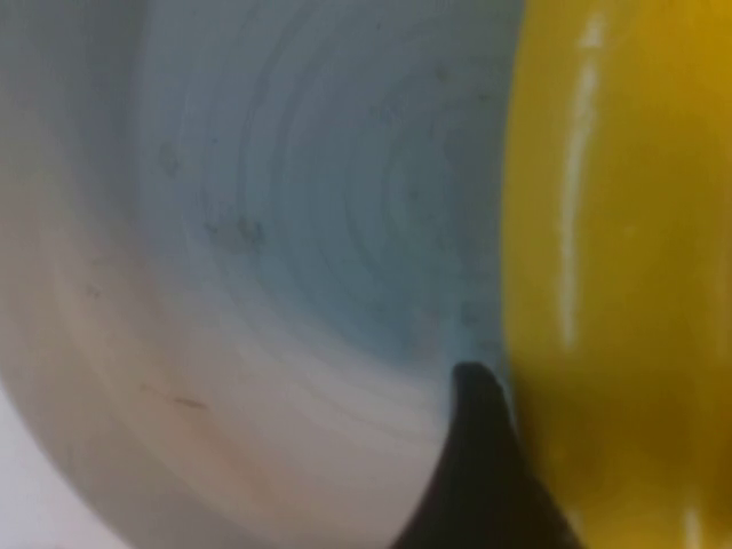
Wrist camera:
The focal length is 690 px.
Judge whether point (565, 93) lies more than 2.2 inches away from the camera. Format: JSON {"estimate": true}
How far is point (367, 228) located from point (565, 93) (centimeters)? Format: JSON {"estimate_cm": 4.6}
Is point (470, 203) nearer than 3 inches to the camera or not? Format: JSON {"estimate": false}
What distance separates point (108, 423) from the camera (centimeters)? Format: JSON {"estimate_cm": 15.3}
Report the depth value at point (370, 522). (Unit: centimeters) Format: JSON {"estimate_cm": 15.3}
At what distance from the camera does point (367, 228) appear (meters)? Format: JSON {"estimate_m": 0.137}
